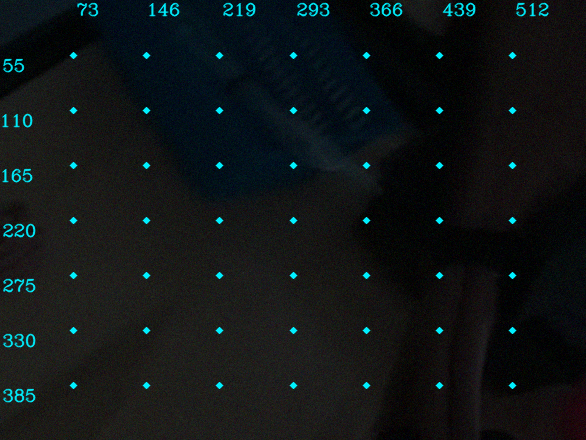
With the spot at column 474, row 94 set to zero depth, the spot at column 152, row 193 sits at 34.4 centimeters.
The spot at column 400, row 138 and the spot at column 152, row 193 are 17.7 centimeters apart.
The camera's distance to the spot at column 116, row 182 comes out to 44.3 centimeters.
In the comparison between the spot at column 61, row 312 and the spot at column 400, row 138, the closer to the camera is the spot at column 61, row 312.
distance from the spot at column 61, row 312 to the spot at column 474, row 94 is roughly 30.8 centimeters
